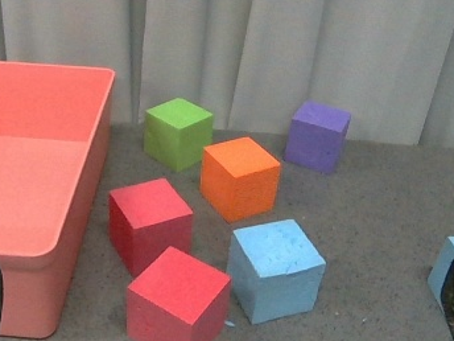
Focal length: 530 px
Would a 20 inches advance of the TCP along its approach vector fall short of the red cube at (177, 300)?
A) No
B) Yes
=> A
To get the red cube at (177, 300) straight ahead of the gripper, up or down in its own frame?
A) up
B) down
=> B
